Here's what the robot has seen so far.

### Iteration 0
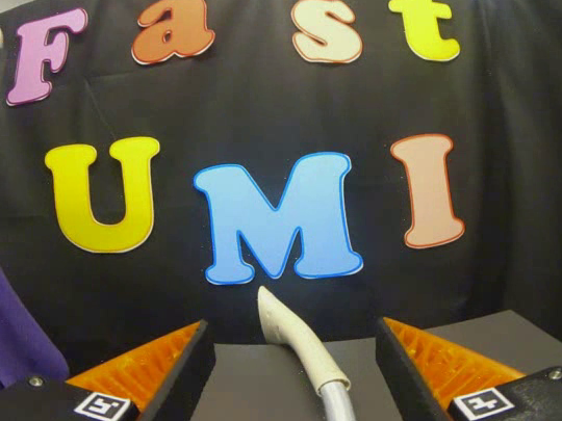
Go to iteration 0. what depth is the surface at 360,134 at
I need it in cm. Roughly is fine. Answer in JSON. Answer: {"result_cm": 77}

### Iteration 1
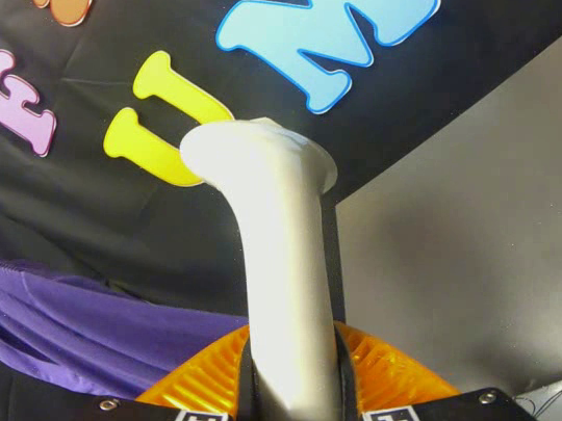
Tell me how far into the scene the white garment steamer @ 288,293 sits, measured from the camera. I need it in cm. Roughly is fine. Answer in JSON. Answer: {"result_cm": 12}

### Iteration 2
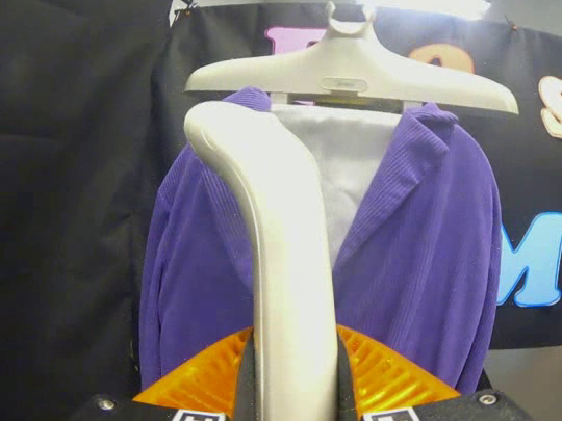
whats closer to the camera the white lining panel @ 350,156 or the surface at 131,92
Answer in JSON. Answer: {"result": "white lining panel @ 350,156"}
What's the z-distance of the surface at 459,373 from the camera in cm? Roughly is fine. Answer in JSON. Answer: {"result_cm": 27}
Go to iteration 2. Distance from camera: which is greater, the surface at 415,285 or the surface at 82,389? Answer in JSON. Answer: {"result": "surface at 82,389"}
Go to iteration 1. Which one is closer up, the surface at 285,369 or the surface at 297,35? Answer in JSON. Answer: {"result": "surface at 285,369"}
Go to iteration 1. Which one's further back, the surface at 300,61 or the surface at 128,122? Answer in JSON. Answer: {"result": "surface at 128,122"}
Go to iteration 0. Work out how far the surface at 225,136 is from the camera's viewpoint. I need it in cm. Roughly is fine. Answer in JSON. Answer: {"result_cm": 76}
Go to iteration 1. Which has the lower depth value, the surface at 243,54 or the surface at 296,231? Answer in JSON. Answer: {"result": "surface at 296,231"}
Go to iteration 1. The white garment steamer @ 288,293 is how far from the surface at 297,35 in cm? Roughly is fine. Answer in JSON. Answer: {"result_cm": 60}
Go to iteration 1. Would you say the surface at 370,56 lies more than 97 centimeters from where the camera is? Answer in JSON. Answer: {"result": false}
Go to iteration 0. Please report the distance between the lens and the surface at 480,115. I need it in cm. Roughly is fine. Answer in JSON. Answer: {"result_cm": 76}
